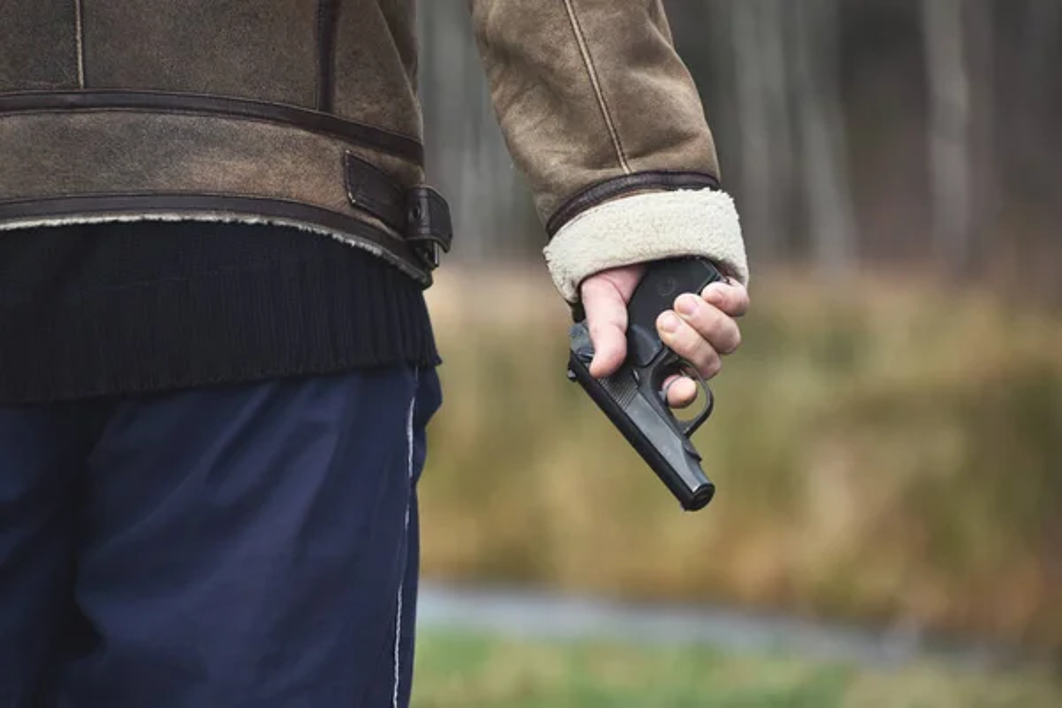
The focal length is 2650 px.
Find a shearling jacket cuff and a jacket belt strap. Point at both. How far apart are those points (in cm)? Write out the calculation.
Shearling jacket cuff: pixel (648, 236), depth: about 175.4 cm
Jacket belt strap: pixel (402, 209), depth: about 179.3 cm
Gap in the image plane: about 16.6 cm
Depth gap = 179.3 - 175.4 = 3.9 cm
Straight-line distance = sqrt(gap in the image plane^2 + depth gap^2) = sqrt(16.6^2 + 3.9^2) = 17.1 cm
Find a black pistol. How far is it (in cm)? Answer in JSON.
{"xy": [650, 379], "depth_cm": 177.7}
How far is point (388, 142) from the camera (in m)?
1.786
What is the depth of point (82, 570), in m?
1.696
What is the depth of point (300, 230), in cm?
172.2
